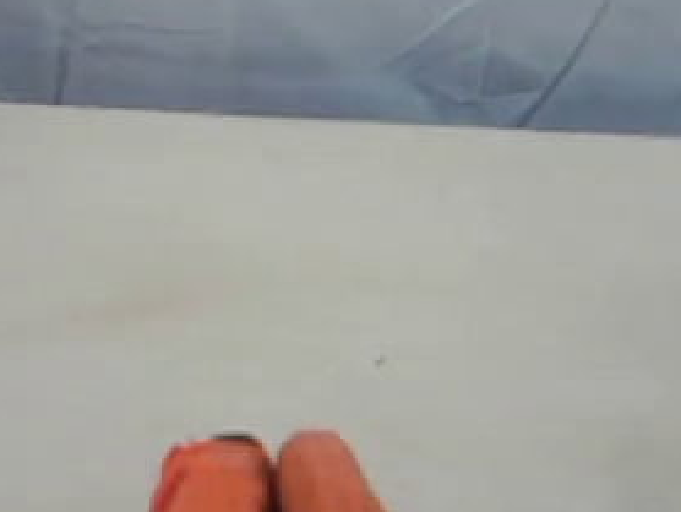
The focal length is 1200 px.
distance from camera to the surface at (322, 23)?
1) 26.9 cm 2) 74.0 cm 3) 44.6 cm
2) 74.0 cm
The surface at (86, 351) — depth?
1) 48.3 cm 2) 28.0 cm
1) 48.3 cm
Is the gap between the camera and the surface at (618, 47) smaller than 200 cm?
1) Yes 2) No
1) Yes
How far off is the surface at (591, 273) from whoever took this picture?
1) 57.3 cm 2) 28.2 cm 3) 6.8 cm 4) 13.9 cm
1) 57.3 cm
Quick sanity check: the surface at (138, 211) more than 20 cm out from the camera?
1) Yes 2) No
1) Yes
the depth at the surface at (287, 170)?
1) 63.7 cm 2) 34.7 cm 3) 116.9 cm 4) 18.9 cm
1) 63.7 cm
